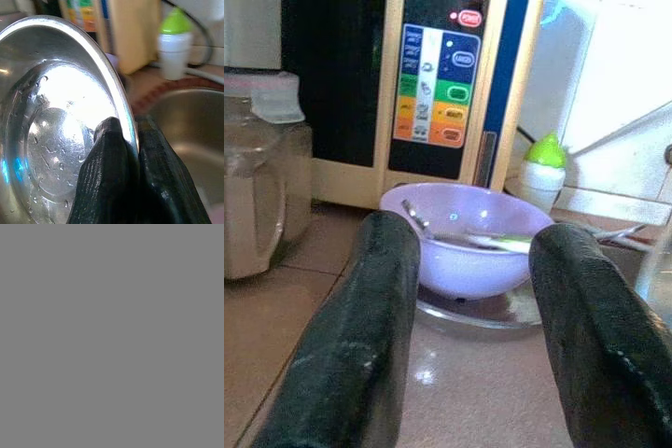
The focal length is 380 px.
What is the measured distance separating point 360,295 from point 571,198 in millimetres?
530

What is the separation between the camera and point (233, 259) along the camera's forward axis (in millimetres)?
259

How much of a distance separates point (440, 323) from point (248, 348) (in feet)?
0.398

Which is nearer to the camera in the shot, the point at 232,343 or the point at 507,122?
the point at 232,343

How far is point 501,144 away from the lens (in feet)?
1.201

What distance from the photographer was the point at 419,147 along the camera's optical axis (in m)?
0.364

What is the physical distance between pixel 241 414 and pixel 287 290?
0.105m

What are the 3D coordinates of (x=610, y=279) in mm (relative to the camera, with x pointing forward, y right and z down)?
(71, 31, 11)

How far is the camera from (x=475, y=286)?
25.5 cm

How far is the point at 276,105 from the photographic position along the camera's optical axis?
25.2 cm

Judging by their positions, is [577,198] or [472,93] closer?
[472,93]

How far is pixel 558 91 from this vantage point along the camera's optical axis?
500 mm

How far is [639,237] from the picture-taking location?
51.0 centimetres

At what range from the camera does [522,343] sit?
26.5 cm

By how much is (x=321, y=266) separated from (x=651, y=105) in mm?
461

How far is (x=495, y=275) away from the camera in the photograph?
251mm

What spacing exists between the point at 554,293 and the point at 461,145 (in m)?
0.293

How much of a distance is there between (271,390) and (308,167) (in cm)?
17.9

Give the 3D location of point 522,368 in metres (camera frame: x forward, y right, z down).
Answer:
(0.243, 0.048, 0.093)

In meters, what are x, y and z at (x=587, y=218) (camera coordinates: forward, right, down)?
(0.543, 0.201, -0.008)

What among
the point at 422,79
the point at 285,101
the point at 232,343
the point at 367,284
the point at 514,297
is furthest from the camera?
the point at 422,79

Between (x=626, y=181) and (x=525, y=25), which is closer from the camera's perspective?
(x=525, y=25)

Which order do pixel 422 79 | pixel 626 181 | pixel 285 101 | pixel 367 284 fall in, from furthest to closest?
pixel 626 181, pixel 422 79, pixel 285 101, pixel 367 284
